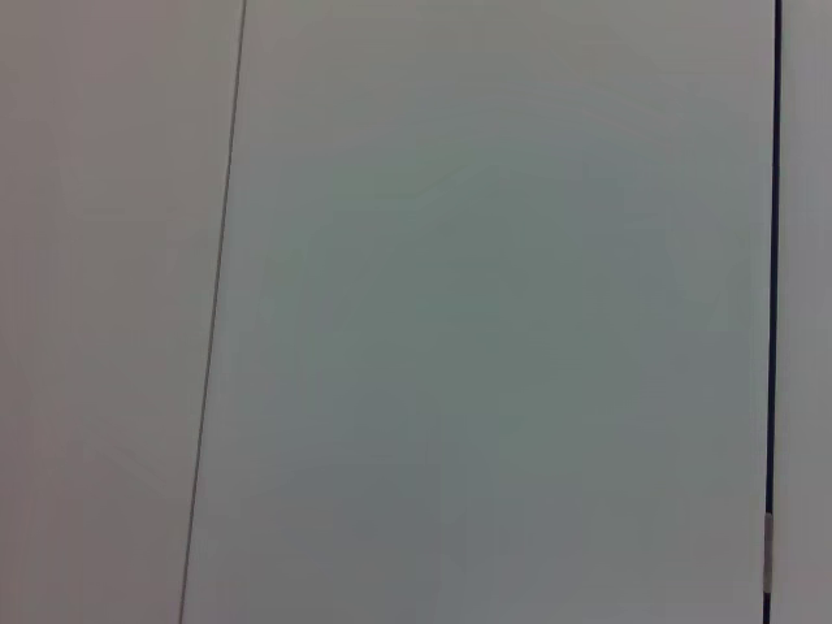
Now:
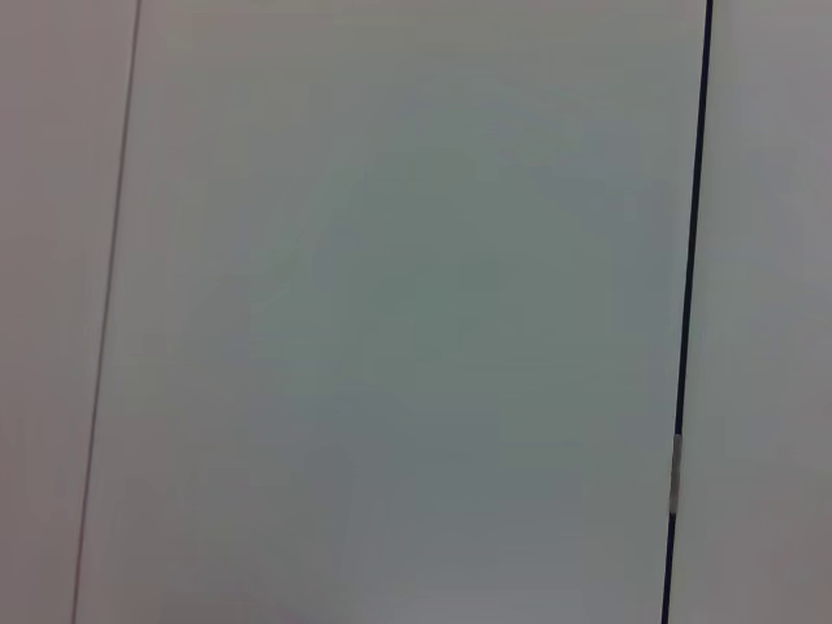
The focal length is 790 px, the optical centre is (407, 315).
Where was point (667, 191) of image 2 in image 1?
[745, 274]
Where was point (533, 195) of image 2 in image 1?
[612, 279]
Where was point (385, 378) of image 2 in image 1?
[472, 457]
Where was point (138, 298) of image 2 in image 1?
[234, 380]
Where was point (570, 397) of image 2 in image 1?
[657, 475]
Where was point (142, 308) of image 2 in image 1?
[238, 390]
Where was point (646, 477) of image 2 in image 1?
[738, 556]
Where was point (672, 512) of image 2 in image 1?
[766, 592]
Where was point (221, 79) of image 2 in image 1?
[311, 177]
